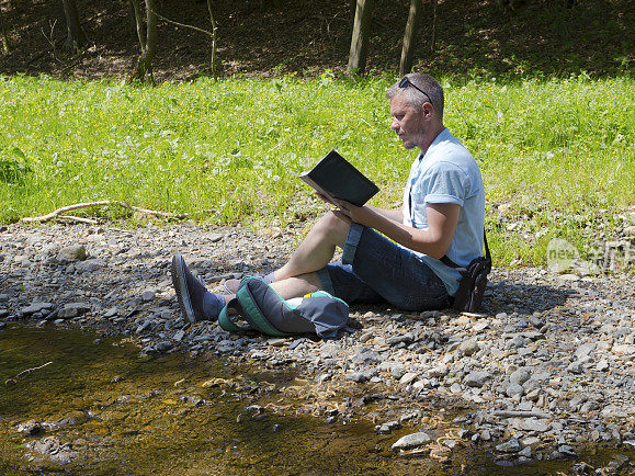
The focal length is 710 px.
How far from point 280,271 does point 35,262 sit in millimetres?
3028

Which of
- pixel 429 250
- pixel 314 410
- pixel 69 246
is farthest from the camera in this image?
pixel 69 246

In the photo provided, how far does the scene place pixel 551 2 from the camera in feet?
79.8

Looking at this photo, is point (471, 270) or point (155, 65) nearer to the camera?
point (471, 270)

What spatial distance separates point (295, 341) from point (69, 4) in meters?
26.1

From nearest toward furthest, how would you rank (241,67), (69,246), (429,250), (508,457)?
(508,457)
(429,250)
(69,246)
(241,67)

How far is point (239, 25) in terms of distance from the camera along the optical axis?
27.4m

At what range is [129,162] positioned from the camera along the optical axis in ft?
29.1

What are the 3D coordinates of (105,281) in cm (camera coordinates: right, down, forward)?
(-177, 37, 605)

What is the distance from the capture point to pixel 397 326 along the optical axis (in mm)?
4566

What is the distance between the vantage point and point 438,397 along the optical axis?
3649mm

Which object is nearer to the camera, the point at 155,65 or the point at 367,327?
the point at 367,327

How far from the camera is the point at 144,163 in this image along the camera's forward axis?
28.9ft

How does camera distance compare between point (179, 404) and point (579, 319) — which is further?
point (579, 319)

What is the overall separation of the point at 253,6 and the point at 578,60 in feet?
44.7

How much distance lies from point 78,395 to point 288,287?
1401 millimetres

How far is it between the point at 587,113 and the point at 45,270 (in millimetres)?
6941

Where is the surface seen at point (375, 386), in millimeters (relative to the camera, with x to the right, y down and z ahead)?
(315, 805, 3821)

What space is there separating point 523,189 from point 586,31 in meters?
17.2

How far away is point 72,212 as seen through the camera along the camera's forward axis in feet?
27.0

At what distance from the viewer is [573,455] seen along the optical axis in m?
3.00

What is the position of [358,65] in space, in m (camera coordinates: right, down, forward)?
(0.91, -3.85, 15.91)

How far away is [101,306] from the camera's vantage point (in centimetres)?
542
